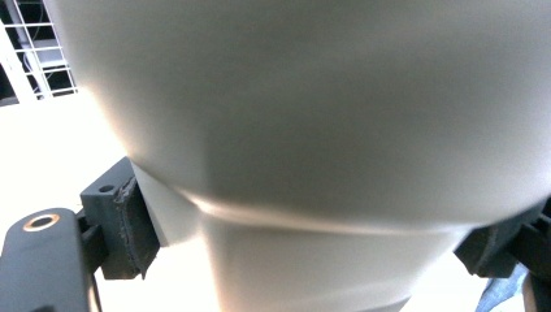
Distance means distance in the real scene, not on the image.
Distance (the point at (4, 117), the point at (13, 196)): 0.193 metres
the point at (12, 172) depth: 0.308 metres
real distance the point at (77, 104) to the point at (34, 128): 0.080 metres
